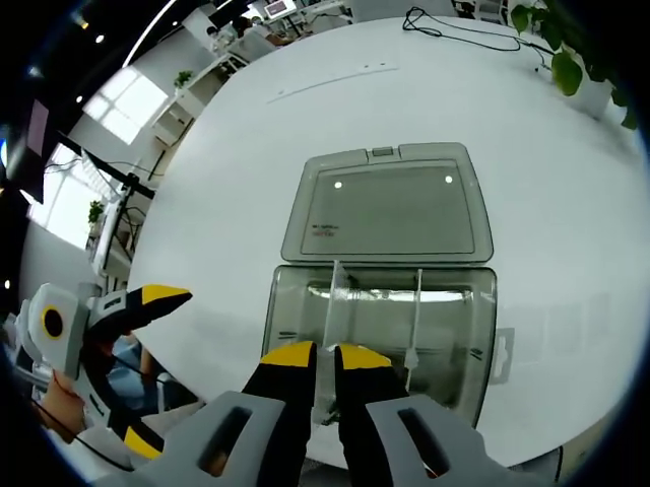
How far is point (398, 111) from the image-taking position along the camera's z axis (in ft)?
0.768

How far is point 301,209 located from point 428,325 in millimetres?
150

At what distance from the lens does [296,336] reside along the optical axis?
0.608 ft

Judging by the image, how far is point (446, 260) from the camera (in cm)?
12.9

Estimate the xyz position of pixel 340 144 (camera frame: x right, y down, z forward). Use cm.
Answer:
(1.9, -13.1, 25.0)

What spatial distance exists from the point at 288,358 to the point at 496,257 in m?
0.175

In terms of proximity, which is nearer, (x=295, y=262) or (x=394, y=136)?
(x=295, y=262)

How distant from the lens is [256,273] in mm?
234

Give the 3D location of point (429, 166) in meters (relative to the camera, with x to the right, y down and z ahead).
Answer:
(0.093, -0.073, 0.168)

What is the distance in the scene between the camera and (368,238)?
165 mm

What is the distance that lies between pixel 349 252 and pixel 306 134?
214 mm

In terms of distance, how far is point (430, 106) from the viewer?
0.714 ft

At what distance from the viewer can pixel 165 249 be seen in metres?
0.362

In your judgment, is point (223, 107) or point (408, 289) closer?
point (408, 289)

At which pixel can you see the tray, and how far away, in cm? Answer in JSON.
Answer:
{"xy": [289, 305], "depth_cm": 17.6}

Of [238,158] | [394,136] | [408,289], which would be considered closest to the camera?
[408,289]

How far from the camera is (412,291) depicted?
0.162m

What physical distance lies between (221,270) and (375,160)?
0.748ft

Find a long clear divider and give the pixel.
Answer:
(332,296)
